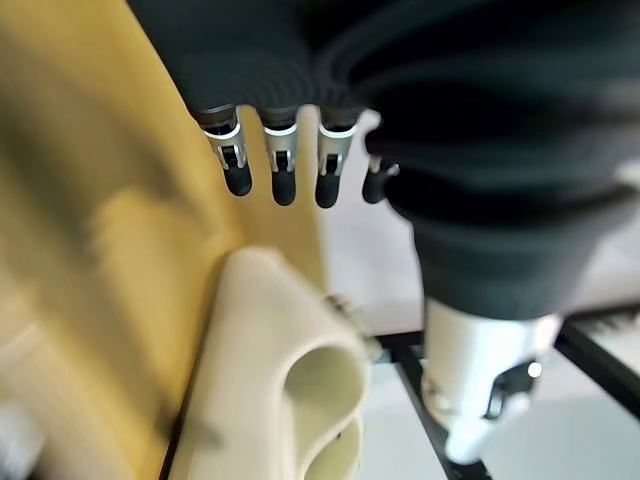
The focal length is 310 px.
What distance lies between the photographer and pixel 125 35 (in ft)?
0.409

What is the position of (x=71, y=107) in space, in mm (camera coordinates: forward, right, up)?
(98, -81, 48)

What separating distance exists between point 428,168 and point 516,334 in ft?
0.209

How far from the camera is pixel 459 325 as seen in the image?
0.258 feet

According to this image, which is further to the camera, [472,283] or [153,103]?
[153,103]

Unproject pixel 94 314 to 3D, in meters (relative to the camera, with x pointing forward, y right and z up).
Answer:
(0.116, -0.087, -0.021)

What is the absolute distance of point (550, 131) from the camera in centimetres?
4.7

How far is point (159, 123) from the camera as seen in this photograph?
5.33 inches

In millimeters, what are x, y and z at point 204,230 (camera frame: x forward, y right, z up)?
(167, -65, 15)

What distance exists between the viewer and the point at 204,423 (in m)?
0.112

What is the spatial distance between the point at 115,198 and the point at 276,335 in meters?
0.080

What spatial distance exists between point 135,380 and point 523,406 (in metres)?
0.147

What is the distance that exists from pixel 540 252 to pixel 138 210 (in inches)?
5.21

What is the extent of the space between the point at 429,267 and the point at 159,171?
12.3 centimetres

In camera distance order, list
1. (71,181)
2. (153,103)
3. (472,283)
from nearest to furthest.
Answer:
(472,283)
(71,181)
(153,103)

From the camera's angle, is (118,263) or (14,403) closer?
(14,403)

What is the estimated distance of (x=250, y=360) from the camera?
122 millimetres

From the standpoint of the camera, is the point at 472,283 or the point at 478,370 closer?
the point at 472,283

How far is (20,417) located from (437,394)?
12.8 centimetres

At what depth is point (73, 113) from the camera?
0.098 metres

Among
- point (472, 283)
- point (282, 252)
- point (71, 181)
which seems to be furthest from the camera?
point (282, 252)

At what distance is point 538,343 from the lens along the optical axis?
9.9 centimetres

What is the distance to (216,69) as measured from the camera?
6.2cm
